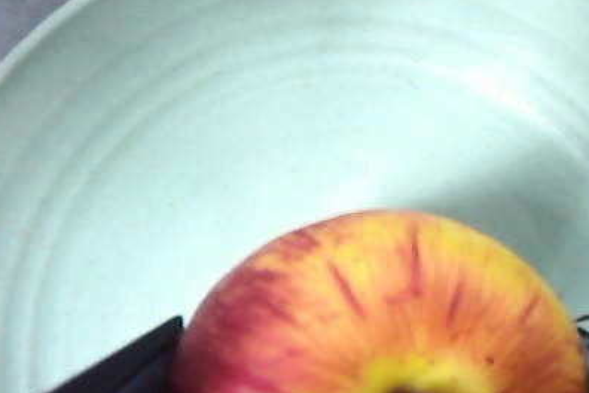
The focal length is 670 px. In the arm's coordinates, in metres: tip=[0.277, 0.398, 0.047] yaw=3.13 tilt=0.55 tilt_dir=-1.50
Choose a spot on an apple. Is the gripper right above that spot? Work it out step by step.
Apple: at (384, 358)
Going straight down, the gripper lands at: (374, 335)
Offset right in the image ~ 0.003 m
Offset up in the image ~ -0.003 m
Image right, in the arm's axes = (cos(yaw), sin(yaw)) = (cos(3.13), sin(3.13)) = (-1.000, 0.012)
Image up, in the arm's axes = (-sin(yaw), cos(yaw)) = (-0.012, -1.000)
Move = offset right * image right + offset up * image up = 0.003 * (-1.000, 0.012) + (-0.003) * (-0.012, -1.000) = (-0.003, 0.003) m
New position = tip + move = (0.277, 0.398) + (-0.003, 0.003) = (0.274, 0.401) m
Length of the move = sqrt((-0.003)**2 + 0.003**2) = 0.004 m
Lined up (within 0.02 m)? 0.004 < 0.02, so yes
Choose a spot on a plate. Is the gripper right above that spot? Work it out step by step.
Plate: at (278, 73)
Going straight down, the gripper lands at: (374, 335)
Offset right in the image ~ -0.027 m
Offset up in the image ~ 0.066 m
Image right, in the arm's axes = (cos(yaw), sin(yaw)) = (cos(3.13), sin(3.13)) = (-1.000, 0.012)
Image up, in the arm's axes = (-sin(yaw), cos(yaw)) = (-0.012, -1.000)
Move = offset right * image right + offset up * image up = -0.027 * (-1.000, 0.012) + 0.066 * (-0.012, -1.000) = (0.026, -0.066) m
New position = tip + move = (0.277, 0.398) + (0.026, -0.066) = (0.303, 0.332) m
Length of the move = sqrt(0.026**2 + (-0.066)**2) = 0.071 m
Lined up (within 0.02 m)? 0.071 >= 0.02, so no
